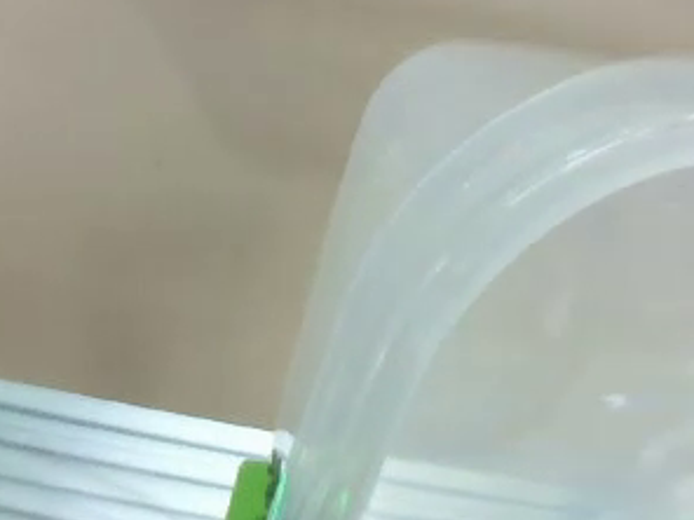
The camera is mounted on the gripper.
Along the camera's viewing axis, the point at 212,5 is 0.31 metres out.
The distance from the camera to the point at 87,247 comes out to 0.34 metres.
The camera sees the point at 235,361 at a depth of 0.37 metres.
